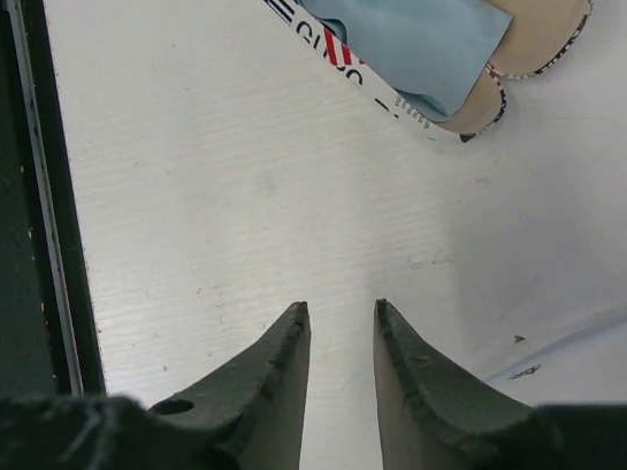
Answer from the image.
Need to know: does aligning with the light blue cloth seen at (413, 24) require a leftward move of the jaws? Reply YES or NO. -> NO
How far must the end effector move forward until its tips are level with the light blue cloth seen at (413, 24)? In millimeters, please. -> ~145 mm
